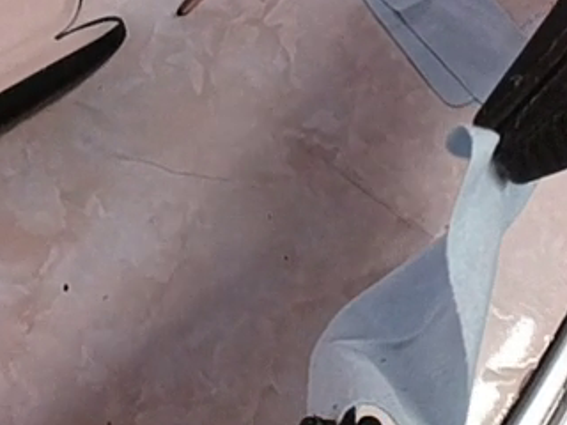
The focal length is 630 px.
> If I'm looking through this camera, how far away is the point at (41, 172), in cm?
roughly 26.8 centimeters
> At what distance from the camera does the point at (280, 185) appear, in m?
roughly 0.280 meters
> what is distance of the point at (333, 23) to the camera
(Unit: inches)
roughly 12.6 inches
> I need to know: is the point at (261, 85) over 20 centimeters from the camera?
yes
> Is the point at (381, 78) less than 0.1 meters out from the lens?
no
